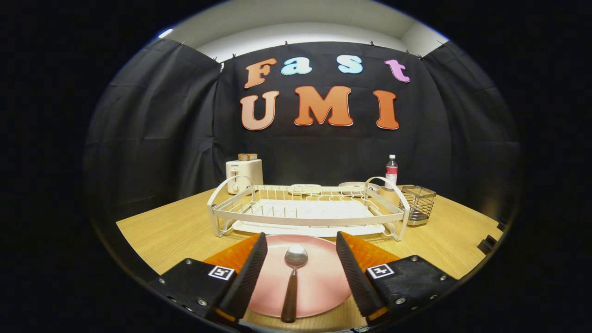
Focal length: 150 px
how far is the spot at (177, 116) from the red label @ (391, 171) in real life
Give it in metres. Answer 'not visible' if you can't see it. About 1.309 m.
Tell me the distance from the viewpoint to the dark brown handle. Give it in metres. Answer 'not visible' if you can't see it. About 0.151 m.
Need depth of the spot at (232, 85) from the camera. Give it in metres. About 0.914 m.
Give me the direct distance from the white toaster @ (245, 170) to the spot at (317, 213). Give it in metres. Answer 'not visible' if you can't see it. About 0.361 m.
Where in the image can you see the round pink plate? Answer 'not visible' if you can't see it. (319, 281)
